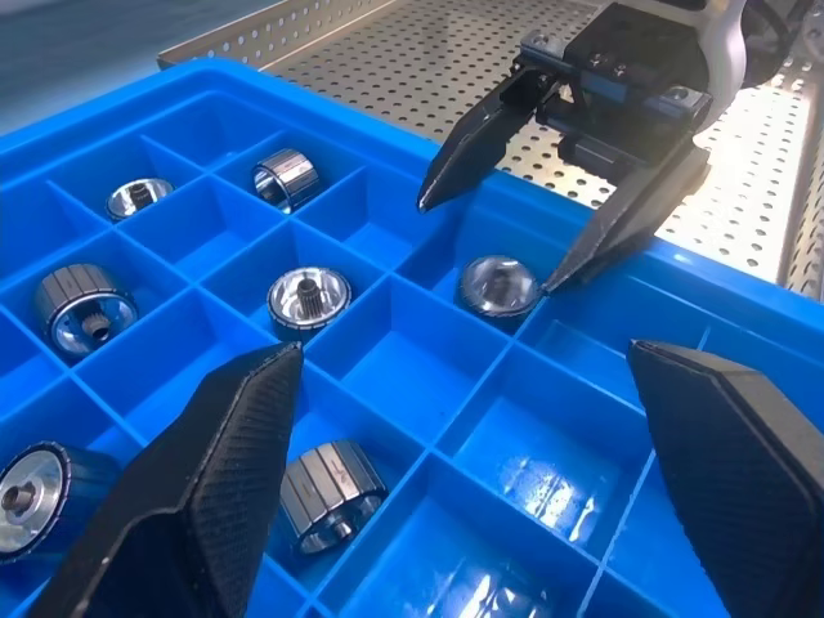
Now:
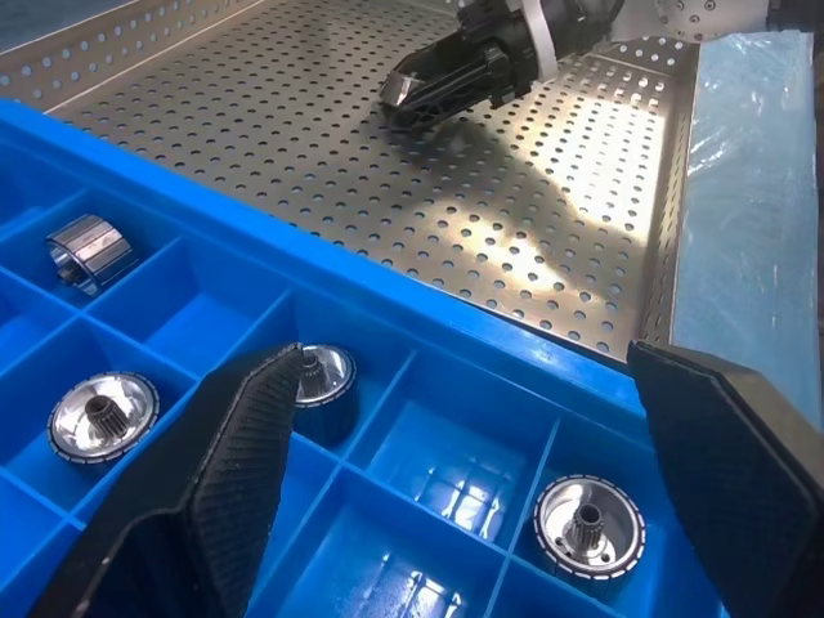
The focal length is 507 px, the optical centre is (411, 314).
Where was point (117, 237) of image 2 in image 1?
[309, 167]
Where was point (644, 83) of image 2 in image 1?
[789, 63]
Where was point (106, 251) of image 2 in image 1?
[300, 178]
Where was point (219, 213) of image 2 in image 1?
[403, 143]
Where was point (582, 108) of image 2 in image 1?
hidden
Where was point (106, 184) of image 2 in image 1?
[304, 123]
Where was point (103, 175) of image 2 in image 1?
[303, 115]
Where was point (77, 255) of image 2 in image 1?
[280, 178]
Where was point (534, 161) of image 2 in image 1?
hidden
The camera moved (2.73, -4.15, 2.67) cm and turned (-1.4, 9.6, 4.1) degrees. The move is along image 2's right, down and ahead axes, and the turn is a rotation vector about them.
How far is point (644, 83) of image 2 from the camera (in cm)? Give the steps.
In image 1: (789, 63)
Lens distortion: too large to triangulate
Depth by eye: about 43.7 cm
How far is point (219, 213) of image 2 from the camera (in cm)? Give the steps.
In image 1: (403, 143)
Lens distortion: small
With the camera's turn undone = (403, 143) rotated by (1.4, -9.6, -4.1) degrees = (303, 130)
Parallax in x = 303 - 219 = 84 px
Pixels from centre = 303 - 411 = -108 px
Depth = (focal length * move right - pixels from centre * move ahead) / parallax = (507 * 2.73 - (-108) * 2.67) / 84 = (1384.11 - (-288.36)) / 84 = 1672.47 / 84 = 19.9 cm
